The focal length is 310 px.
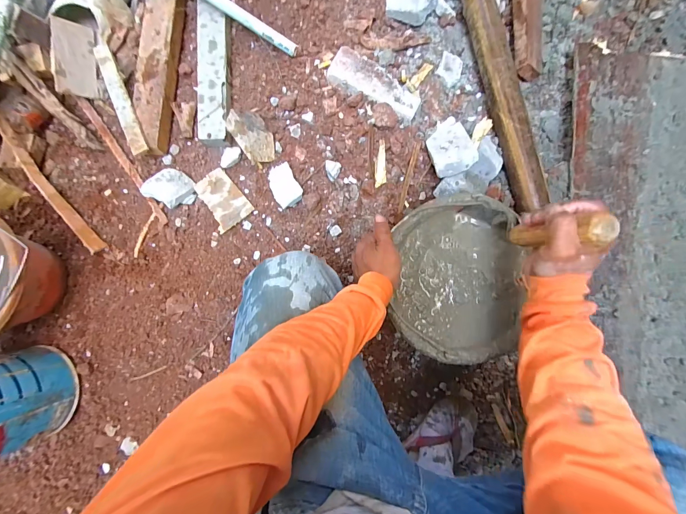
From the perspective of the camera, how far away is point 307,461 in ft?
1.148

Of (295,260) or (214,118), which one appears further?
(214,118)

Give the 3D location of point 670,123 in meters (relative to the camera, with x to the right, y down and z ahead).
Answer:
(0.633, -0.258, 0.610)

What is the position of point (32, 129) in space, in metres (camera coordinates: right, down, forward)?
(-0.676, -0.278, 0.674)

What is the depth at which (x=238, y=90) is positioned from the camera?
0.671 metres

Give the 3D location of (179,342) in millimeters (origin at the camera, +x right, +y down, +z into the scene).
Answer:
(-332, 173, 633)

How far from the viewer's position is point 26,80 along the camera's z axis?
25.43 inches

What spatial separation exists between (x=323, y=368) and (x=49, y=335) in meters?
0.688

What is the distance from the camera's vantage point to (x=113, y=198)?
0.674m

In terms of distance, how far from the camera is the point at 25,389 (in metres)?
0.546

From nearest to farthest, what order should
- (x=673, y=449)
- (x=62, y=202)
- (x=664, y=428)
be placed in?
(x=673, y=449)
(x=664, y=428)
(x=62, y=202)

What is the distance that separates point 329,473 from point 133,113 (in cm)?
71.5

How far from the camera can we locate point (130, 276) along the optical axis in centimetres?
65.5

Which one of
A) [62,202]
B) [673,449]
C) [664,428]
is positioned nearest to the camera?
[673,449]

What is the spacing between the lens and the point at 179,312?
63.1 cm

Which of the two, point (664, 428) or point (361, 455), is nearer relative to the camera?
point (361, 455)

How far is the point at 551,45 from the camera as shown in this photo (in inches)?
26.62

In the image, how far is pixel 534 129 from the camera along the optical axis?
66.9cm

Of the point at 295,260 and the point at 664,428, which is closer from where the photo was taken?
the point at 295,260

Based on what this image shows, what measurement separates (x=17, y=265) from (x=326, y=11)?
0.766 meters

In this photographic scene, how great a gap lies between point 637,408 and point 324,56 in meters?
0.911

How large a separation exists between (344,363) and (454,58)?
0.668 m

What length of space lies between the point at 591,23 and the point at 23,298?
123.2 cm
